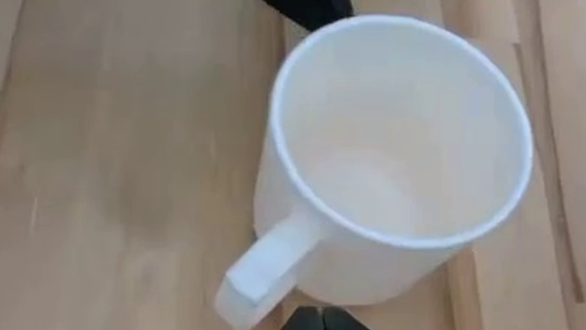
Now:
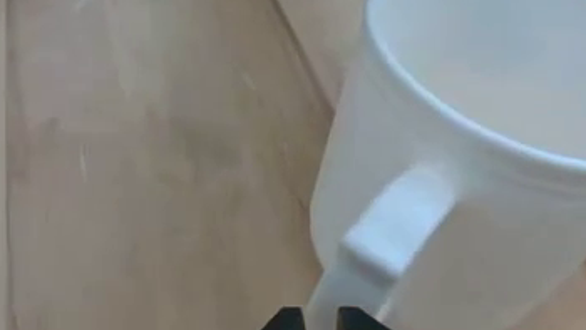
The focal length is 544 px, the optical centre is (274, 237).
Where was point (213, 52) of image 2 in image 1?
[195, 101]
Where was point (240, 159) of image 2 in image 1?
[172, 238]
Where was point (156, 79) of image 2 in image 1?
[128, 128]
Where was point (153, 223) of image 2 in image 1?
[73, 293]
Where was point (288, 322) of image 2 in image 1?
on the gripper
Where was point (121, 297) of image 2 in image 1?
out of view
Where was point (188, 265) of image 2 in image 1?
out of view
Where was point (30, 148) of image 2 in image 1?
out of view
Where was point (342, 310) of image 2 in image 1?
on the gripper
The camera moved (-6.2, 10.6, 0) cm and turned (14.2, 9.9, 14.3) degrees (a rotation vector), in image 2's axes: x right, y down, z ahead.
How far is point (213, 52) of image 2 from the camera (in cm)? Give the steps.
Match in image 1: (195, 101)
Lens distortion: small
With the camera's turn undone = (195, 101) rotated by (-14.2, -9.9, -14.3) degrees = (84, 270)
Disparity in y = 270 - 52 = 218 px
Pixels from centre = 270 - 237 = 33 px
Depth = (focal length * move down - pixels from centre * move ahead) / disparity = (544 * 10.6 - 33 * 0) / 218 = (5766.4 - 0) / 218 = 5766.4 / 218 = 26.5 cm
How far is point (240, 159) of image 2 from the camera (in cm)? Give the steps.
Match in image 1: (172, 238)
Lens distortion: small
With the camera's turn undone = (172, 238) rotated by (-14.2, -9.9, -14.3) degrees = (86, 419)
Disparity in y = 419 - 159 = 260 px
Pixels from centre = 419 - 237 = 182 px
Depth = (focal length * move down - pixels from centre * move ahead) / disparity = (544 * 10.6 - 182 * 0) / 260 = (5766.4 - 0) / 260 = 5766.4 / 260 = 22.2 cm
